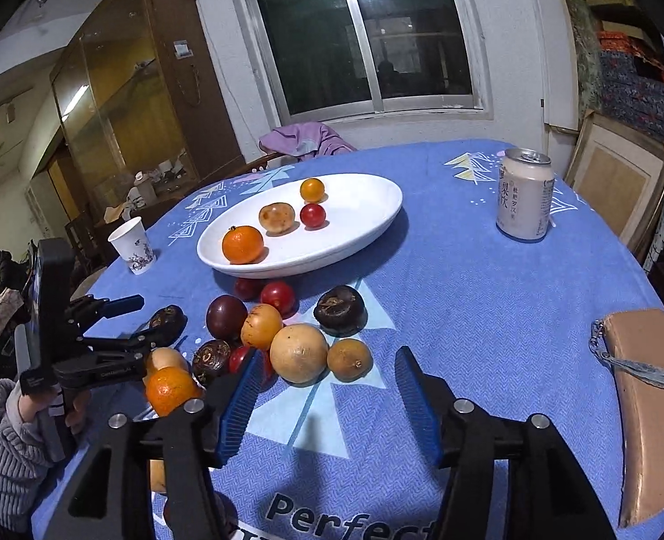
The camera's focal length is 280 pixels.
more distant of the point at (255, 166) / the point at (189, 244) = point at (255, 166)
distance camera to the point at (228, 349) (m) = 0.203
nearer the camera, the point at (234, 237) or the point at (318, 211) = point at (234, 237)
the point at (376, 89) distance to camera (m) = 1.209
